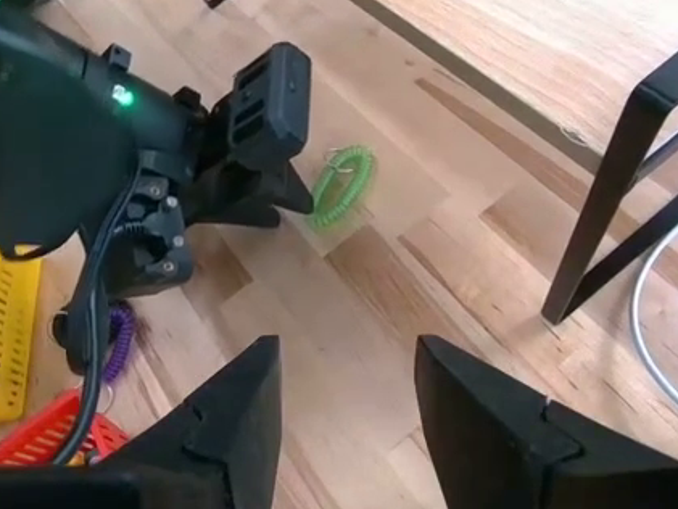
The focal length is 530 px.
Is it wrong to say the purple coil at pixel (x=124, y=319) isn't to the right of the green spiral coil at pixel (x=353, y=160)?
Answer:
no
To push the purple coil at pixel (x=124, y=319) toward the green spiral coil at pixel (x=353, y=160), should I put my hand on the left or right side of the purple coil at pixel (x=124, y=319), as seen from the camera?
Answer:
left
